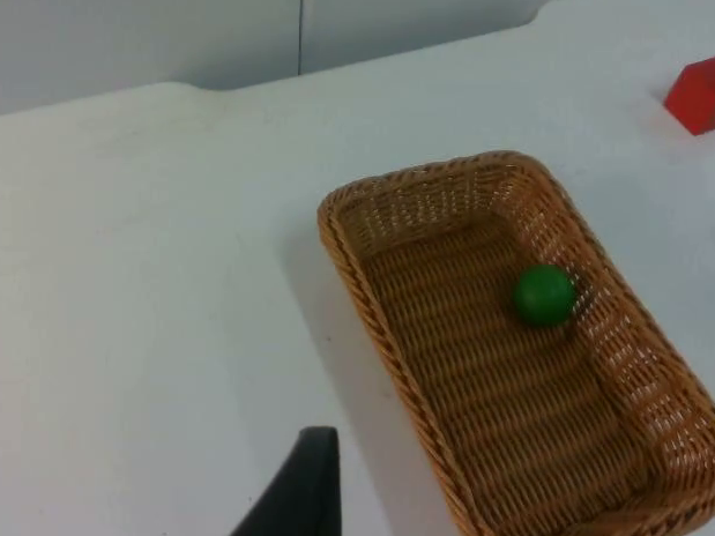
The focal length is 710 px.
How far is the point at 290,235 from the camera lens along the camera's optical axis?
581 mm

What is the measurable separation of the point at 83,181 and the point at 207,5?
0.643 feet

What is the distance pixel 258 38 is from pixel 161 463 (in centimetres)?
42.7

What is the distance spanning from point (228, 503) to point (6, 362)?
0.19 m

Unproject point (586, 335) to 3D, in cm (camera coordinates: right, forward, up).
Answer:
(16.9, 52.4, -5.0)

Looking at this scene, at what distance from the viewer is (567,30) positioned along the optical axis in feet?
2.61

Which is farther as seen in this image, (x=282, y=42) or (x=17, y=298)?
(x=282, y=42)

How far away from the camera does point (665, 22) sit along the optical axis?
82.3 centimetres

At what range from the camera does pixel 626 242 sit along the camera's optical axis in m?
0.61

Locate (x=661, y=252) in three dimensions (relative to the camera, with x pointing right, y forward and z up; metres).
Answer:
(0.257, 0.604, 0.013)

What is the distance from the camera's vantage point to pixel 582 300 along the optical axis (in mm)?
526

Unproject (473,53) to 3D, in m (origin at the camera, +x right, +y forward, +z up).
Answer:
(0.122, 0.754, 0.226)

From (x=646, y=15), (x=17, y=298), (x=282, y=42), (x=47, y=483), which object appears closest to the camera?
(x=47, y=483)

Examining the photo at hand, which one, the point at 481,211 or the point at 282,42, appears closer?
the point at 481,211

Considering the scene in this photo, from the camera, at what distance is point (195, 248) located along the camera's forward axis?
564 mm

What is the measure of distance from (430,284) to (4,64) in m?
0.41

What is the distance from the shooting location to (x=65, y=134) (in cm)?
63.0

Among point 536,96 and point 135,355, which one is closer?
point 135,355

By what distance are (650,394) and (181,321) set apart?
332 millimetres

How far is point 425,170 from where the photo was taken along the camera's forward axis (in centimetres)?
55.1

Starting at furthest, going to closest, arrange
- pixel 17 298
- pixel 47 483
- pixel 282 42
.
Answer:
pixel 282 42 → pixel 17 298 → pixel 47 483

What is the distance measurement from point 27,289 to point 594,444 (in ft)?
1.38

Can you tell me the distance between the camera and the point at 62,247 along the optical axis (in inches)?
21.81
